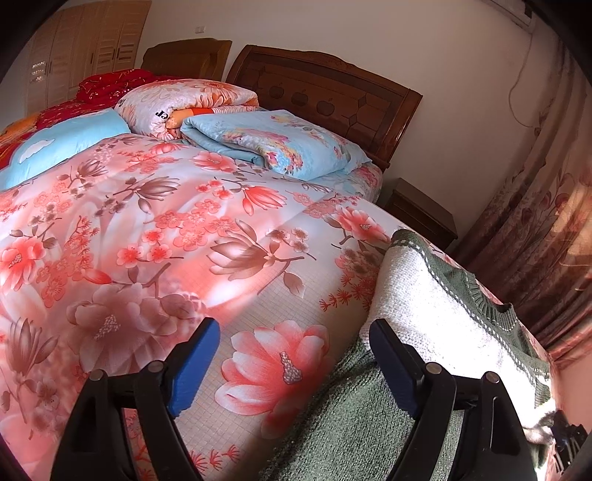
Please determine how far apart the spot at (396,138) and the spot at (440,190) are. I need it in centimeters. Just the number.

47

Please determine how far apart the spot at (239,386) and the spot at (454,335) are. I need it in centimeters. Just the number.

19

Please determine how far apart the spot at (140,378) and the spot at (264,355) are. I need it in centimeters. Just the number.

9

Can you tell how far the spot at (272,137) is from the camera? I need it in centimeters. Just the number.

65

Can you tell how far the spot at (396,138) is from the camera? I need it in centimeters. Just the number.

119

